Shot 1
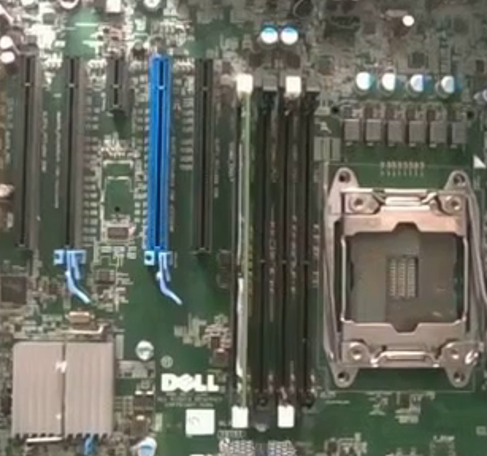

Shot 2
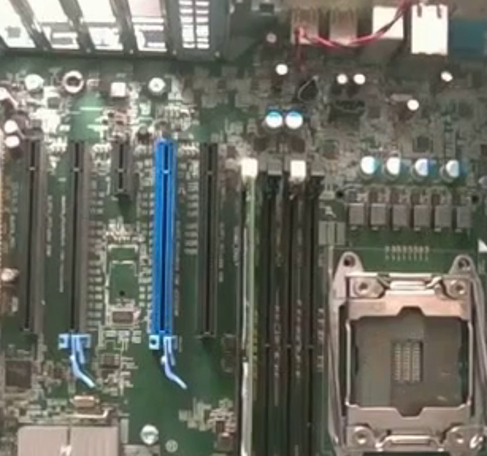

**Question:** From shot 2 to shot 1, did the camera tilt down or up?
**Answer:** Down

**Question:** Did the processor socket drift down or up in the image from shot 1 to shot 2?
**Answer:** Down

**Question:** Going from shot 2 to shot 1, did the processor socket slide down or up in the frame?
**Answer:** Up

